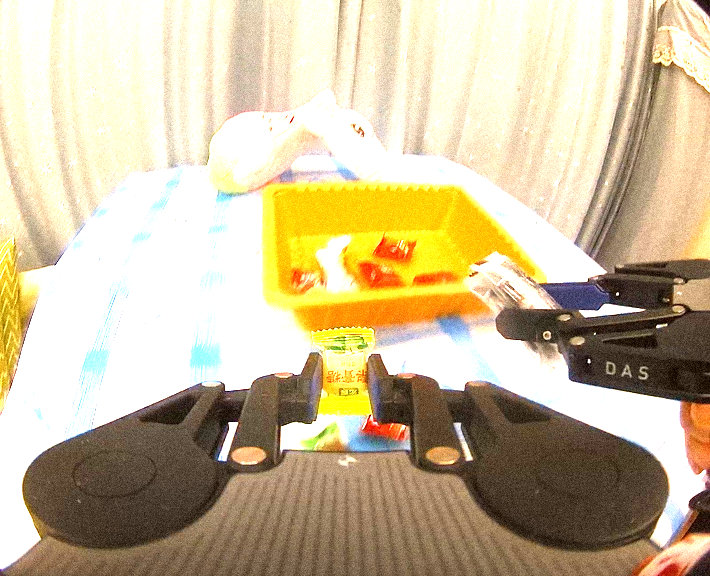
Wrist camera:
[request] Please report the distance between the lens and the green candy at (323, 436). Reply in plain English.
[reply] Estimated at 0.208 meters.
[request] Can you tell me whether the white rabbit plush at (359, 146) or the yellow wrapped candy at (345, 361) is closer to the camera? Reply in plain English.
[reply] The yellow wrapped candy is closest.
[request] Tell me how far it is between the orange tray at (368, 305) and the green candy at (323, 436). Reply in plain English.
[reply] About 0.114 meters apart.
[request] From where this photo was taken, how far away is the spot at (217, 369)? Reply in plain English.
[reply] Close to 0.255 meters.
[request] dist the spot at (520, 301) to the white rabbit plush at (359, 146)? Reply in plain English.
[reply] About 0.404 meters.
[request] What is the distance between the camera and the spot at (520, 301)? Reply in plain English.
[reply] It's roughly 0.181 meters from the lens.
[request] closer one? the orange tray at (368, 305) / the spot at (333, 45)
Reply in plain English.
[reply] The orange tray at (368, 305), it seems.
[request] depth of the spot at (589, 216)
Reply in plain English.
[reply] 1.131 meters, roughly.
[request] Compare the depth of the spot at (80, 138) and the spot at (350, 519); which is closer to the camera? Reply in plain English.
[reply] The spot at (350, 519) is nearer the lens.
